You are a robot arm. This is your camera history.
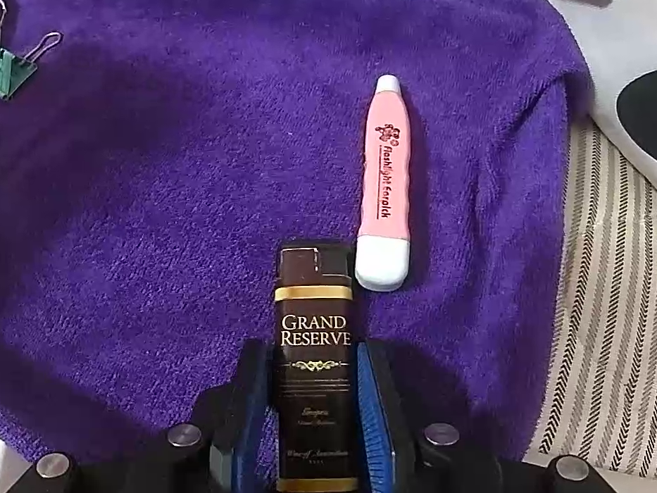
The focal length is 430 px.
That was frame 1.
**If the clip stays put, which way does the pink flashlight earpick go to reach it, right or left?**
left

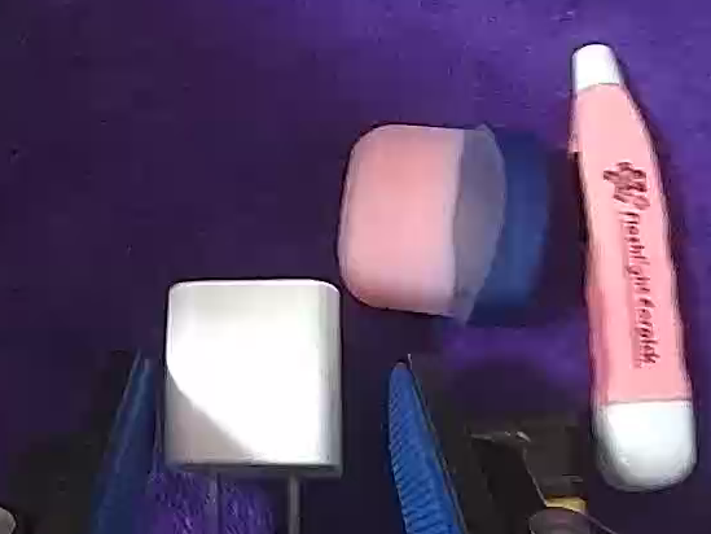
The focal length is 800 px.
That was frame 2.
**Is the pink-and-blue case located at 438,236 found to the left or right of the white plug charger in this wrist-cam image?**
right

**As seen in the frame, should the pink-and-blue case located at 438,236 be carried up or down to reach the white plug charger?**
down

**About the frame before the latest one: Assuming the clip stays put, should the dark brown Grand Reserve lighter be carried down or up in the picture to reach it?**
up

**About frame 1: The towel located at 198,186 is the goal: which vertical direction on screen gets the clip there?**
down

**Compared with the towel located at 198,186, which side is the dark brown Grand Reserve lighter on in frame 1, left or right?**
right

